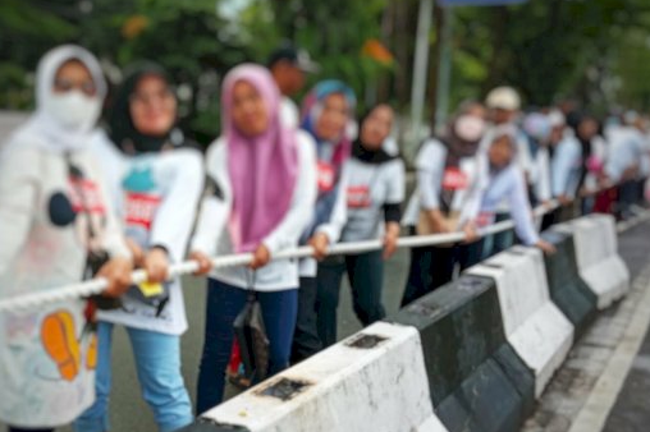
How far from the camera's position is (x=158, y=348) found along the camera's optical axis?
8.57ft

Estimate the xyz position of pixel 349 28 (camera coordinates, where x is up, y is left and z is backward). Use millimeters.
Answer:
(3698, -492, -14962)

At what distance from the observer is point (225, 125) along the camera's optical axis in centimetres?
299

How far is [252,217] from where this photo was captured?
3030mm

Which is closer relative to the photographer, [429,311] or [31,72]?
[429,311]

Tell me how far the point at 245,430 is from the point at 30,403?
2.30ft

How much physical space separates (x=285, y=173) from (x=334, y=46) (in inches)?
482

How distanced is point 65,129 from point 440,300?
1788 mm

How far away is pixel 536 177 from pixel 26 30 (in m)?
8.85

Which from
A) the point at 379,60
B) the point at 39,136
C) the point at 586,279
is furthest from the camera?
the point at 379,60

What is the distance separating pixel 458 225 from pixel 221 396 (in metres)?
2.47

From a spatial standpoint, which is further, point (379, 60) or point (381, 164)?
point (379, 60)

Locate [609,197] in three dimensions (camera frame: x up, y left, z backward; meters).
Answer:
(0.28, -4.31, -11.61)

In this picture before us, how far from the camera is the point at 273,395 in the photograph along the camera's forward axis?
7.25 feet

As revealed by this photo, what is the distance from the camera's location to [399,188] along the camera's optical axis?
14.0 ft

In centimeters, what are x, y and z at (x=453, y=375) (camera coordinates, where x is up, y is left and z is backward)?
(-65, -53, -314)

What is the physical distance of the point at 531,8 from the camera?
27.6 m

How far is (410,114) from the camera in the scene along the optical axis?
3100 cm

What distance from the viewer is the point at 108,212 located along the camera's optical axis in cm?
233

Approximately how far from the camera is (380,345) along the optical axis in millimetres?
2654

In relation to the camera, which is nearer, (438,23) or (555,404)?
(555,404)

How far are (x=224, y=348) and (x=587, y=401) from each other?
2216 mm

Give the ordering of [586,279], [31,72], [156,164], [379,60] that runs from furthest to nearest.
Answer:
1. [31,72]
2. [379,60]
3. [586,279]
4. [156,164]
